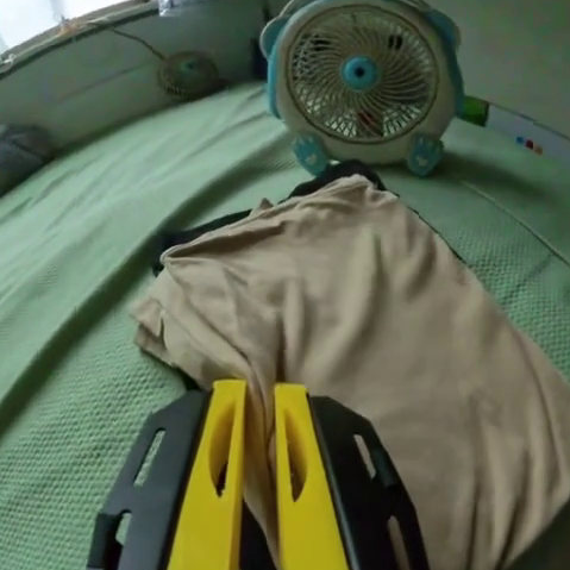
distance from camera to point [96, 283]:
43 centimetres.
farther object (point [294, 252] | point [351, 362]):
Point [294, 252].
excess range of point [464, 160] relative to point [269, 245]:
27 centimetres.
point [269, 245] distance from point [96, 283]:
25 centimetres.
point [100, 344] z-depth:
38 centimetres.
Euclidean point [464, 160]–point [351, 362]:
62 centimetres.
